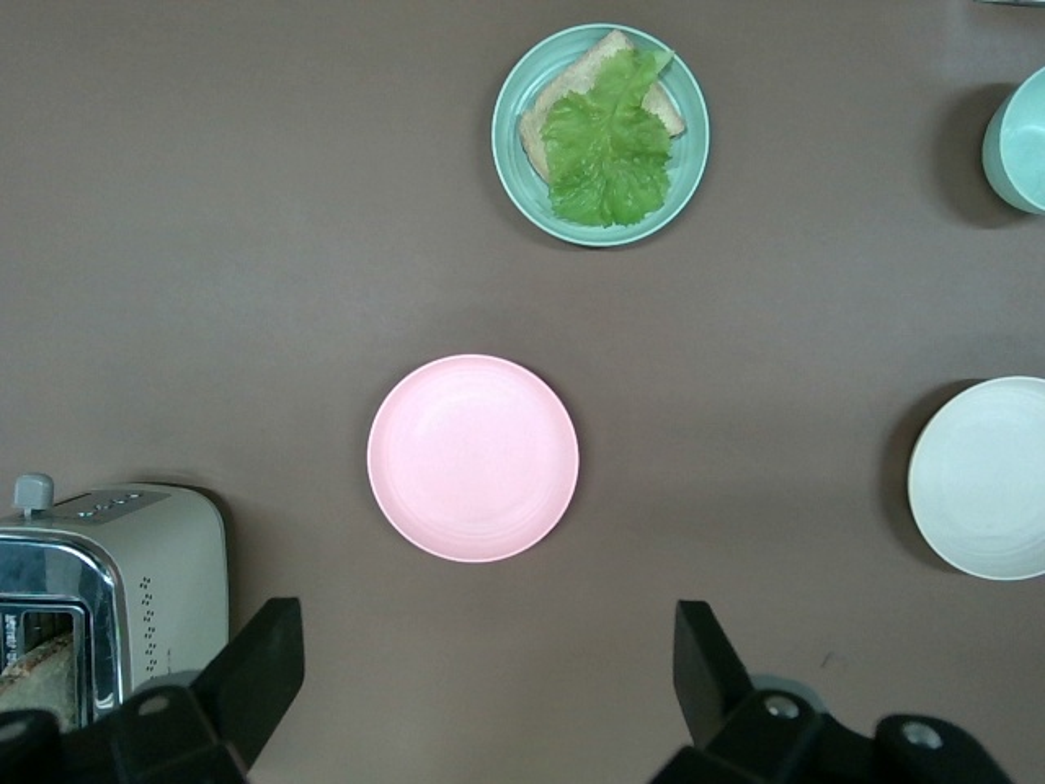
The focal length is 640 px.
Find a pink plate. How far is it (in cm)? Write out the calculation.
Pixel: (472, 456)
Endpoints: (368, 458), (578, 458)
Size in the image = 578 − 368 = 210 px
Physical size ≈ 19.9 cm
Distance from the camera = focal length × physical size ÷ size in the image = 640 × 19.9 ÷ 210 = 60.6 cm
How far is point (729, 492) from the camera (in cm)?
62.3
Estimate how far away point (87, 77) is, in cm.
58.8
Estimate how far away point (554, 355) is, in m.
0.613
